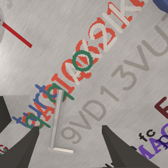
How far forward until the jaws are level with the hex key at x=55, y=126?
For the fingertips to be even with the hex key at x=55, y=126, the arm must advance 0.5 inches.
